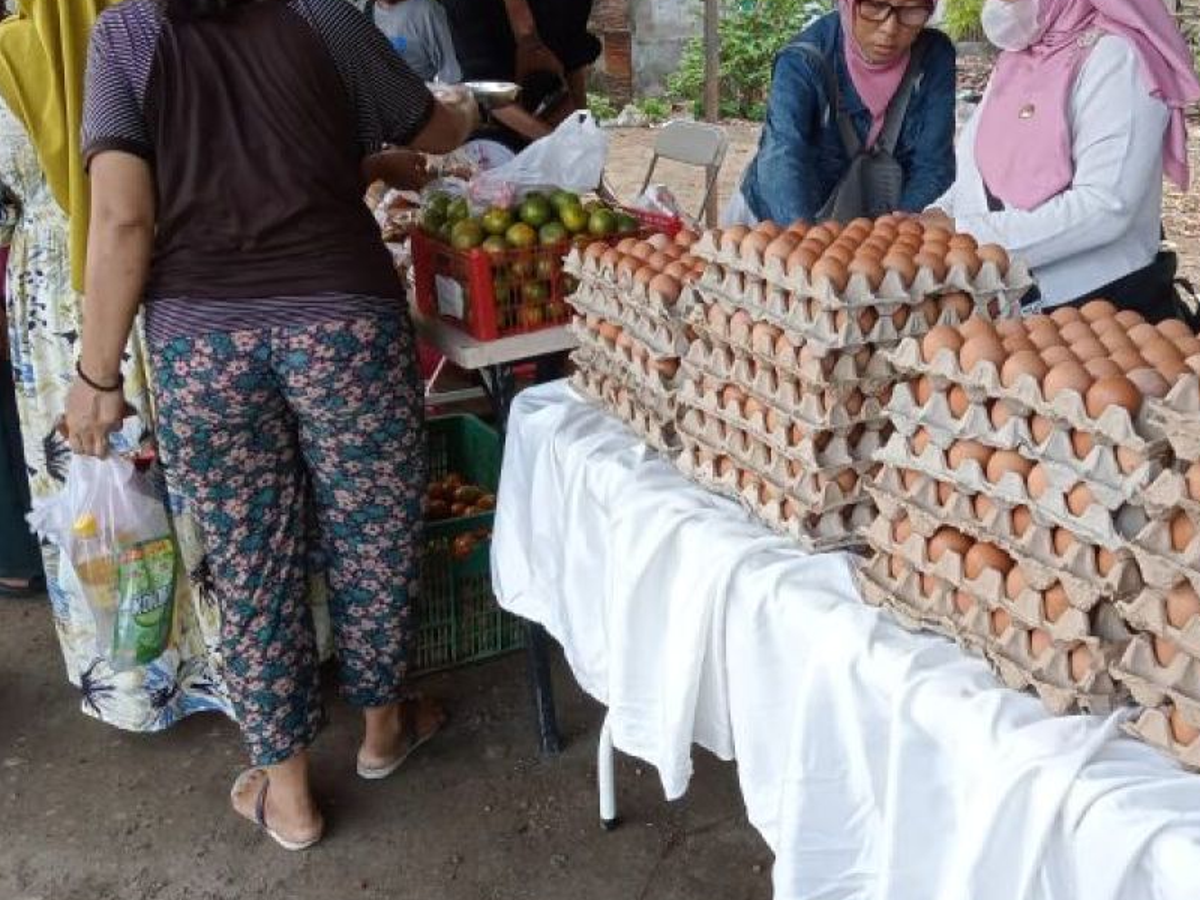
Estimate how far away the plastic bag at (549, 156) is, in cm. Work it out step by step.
Opposite edges: (494, 186), (596, 119)
Actual size ≈ 33.6 cm
Apparent size = √((596 − 494)² + (186 − 119)²) = 122 px
Focal length ≈ 1190 px
Distance = focal length × actual size ÷ apparent size = 1190 × 33.6 ÷ 122 = 327.7 cm
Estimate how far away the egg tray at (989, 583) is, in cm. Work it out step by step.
Opposite edges: (861, 563), (1126, 637)
Actual size ≈ 33.2 cm
Apparent size = √((1126 − 861)² + (637 − 563)²) = 275 px
Distance = focal length × actual size ÷ apparent size = 1190 × 33.2 ÷ 275 = 143.7 cm
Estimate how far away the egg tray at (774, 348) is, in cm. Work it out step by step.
Opposite edges: (693, 331), (887, 379)
Actual size ≈ 29.6 cm
Apparent size = √((887 − 693)² + (379 − 331)²) = 200 px
Distance = focal length × actual size ÷ apparent size = 1190 × 29.6 ÷ 200 = 176.1 cm
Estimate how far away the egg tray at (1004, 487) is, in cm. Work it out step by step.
Opposite edges: (882, 448), (1135, 504)
Actual size ≈ 30.8 cm
Apparent size = √((1135 − 882)² + (504 − 448)²) = 259 px
Distance = focal length × actual size ÷ apparent size = 1190 × 30.8 ÷ 259 = 141.5 cm
